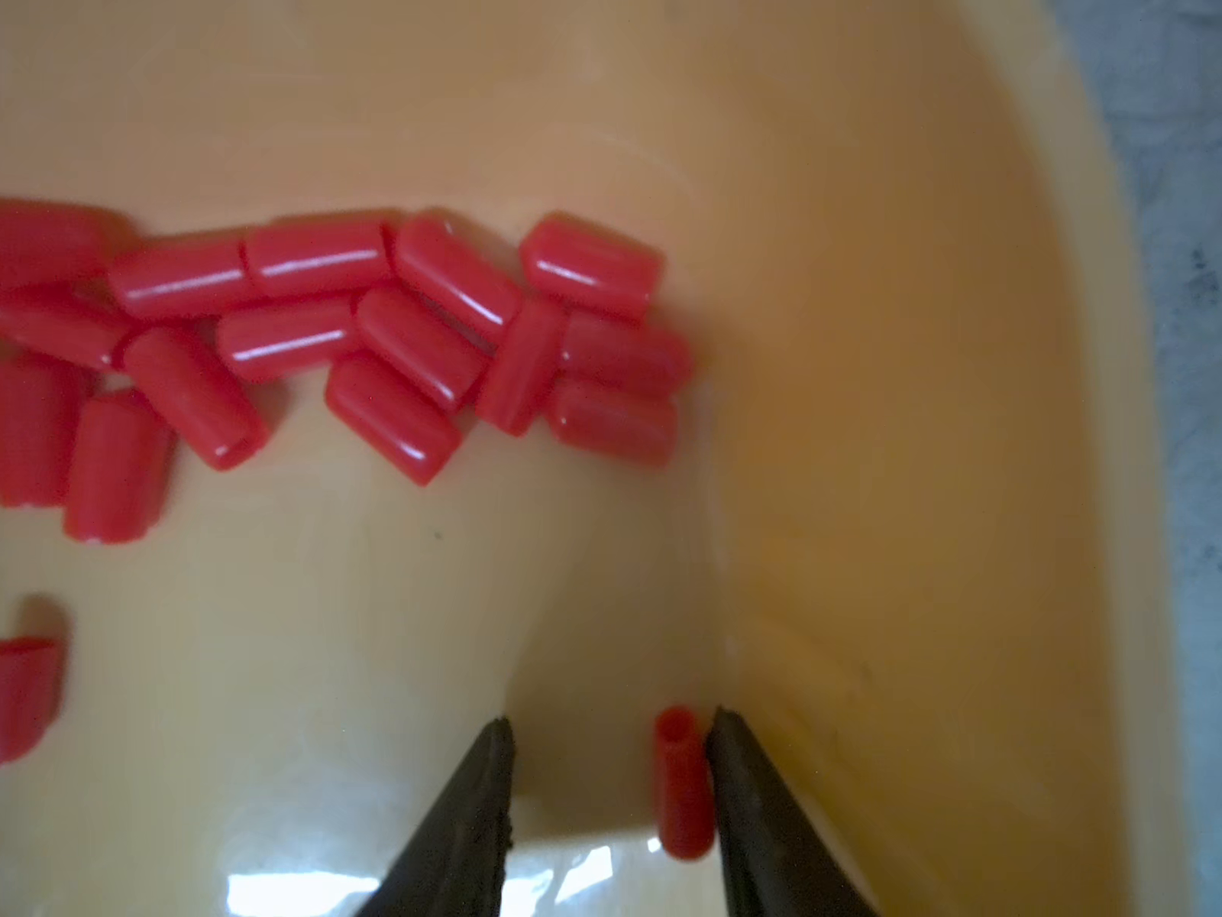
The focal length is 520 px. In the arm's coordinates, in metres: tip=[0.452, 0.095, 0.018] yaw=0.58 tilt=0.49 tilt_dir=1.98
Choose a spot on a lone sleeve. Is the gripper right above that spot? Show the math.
Lone sleeve: pixel (9, 698)
Where the gripper would land: (615, 745)
Error right in the picture ~ -0.097 m
Error up in the picture ~ 0.014 m
Picture right, in the arm's axes = (cos(yaw), sin(yaw)) = (cos(0.58), sin(0.58)) = (0.836, 0.548)
Picture up, in the arm's axes = (-sin(yaw), cos(yaw)) = (-0.548, 0.836)
Move = error right * picture right + error up * picture up = -0.097 * (0.836, 0.548) + 0.014 * (-0.548, 0.836) = (-0.089, -0.041) m
Goal = tip + move = (0.452, 0.095) + (-0.089, -0.041) = (0.363, 0.054) m
Distance to move = sqrt((-0.089)**2 + (-0.041)**2) = 0.098 m
Lined up (within 0.02 m)? 0.098 >= 0.02, so no
